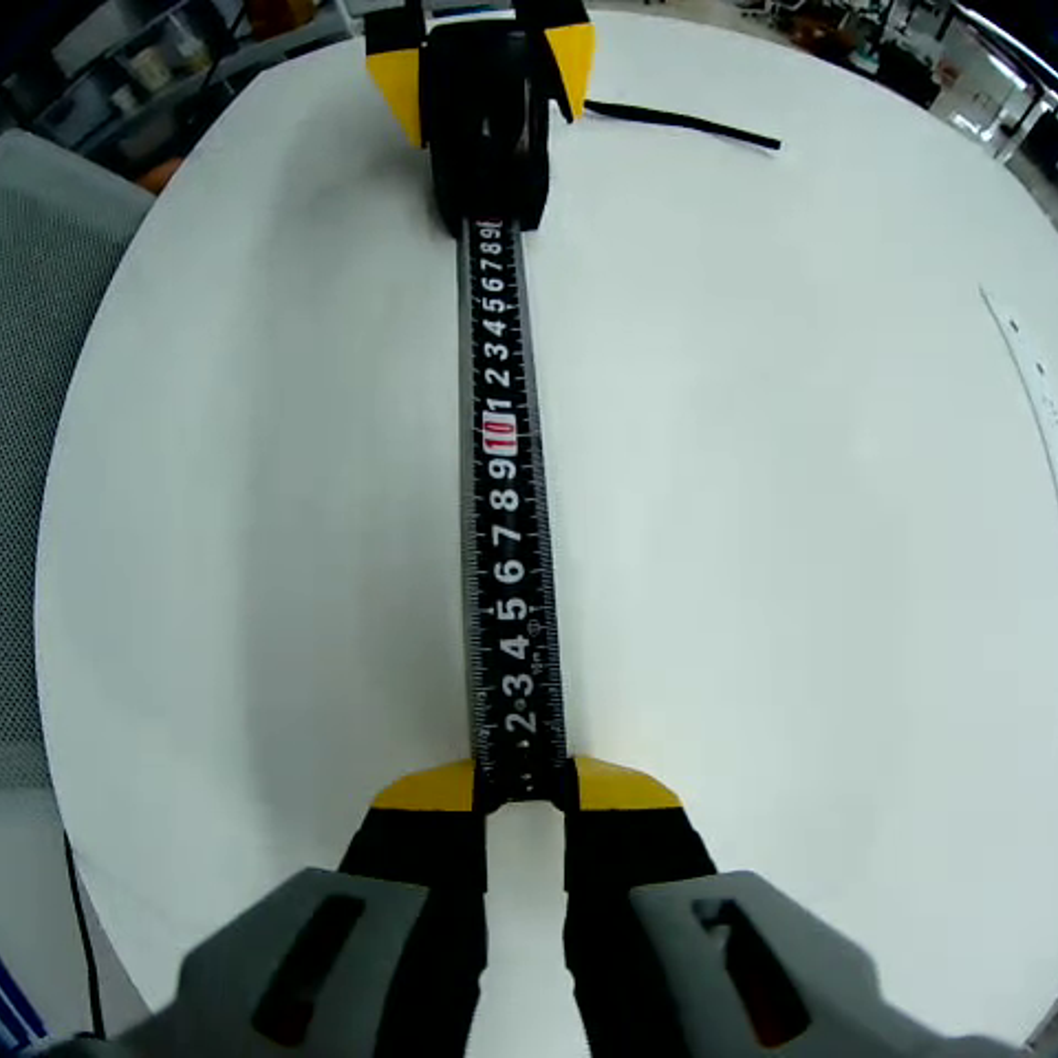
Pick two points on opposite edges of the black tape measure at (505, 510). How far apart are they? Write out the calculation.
Actual size ≈ 2.3 cm
Opposite edges: (462, 513), (548, 508)
Apparent size = √((548 - 462)² + (513 - 508)²) = 86 px
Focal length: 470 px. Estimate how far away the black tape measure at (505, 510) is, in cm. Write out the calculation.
Distance = focal length · actual size / apparent size = 470 · 2.3 / 86 = 12.6 cm
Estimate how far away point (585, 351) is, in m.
0.148
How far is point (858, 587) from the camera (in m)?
0.131
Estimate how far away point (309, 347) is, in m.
0.154
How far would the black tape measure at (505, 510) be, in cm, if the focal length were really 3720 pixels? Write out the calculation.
Distance = focal length · actual size / apparent size = 3720 · 2.3 / 86 = 99.5 cm
